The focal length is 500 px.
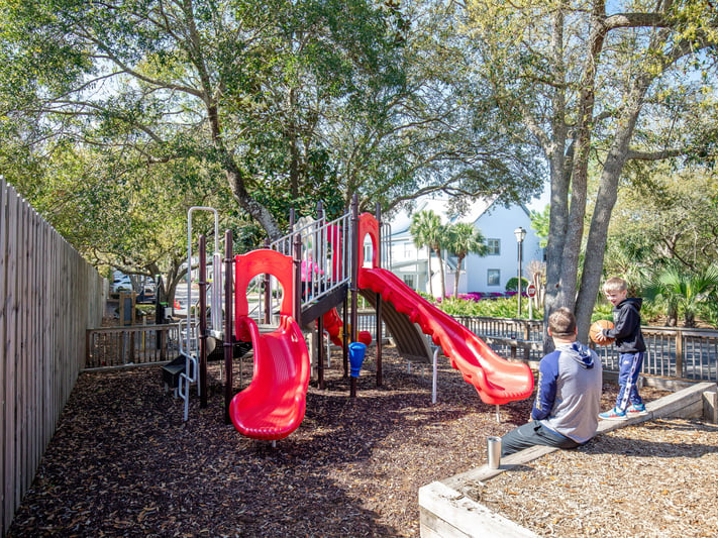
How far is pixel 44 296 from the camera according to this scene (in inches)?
193

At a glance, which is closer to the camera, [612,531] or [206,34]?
[612,531]

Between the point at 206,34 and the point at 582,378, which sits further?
the point at 206,34

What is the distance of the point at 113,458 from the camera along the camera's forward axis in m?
4.86

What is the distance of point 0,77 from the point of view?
818cm

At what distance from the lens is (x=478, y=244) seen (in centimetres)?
3568

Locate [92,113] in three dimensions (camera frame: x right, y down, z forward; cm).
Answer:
(-482, -281, 916)

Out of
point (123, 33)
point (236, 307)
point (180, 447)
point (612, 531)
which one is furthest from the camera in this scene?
point (123, 33)

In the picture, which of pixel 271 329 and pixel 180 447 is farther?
pixel 271 329

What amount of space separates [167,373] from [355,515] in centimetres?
473

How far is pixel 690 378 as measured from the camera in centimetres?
866

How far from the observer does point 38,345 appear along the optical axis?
4525mm

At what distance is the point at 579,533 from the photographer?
2.79 metres

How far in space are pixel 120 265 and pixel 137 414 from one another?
58.7 feet

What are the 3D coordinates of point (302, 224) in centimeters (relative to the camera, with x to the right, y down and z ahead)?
(-121, -95, 1077)

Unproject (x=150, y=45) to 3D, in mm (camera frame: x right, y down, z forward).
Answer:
(-3680, -3952, 8948)

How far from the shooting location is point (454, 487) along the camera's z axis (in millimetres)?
3281

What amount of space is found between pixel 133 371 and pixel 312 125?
634 centimetres

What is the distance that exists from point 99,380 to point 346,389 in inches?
170

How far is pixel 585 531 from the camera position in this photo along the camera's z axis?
2819mm

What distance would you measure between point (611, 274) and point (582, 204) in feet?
48.3

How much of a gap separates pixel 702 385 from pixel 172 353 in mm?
10175

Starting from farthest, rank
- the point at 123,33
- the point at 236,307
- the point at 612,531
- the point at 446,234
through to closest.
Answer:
the point at 446,234 → the point at 123,33 → the point at 236,307 → the point at 612,531
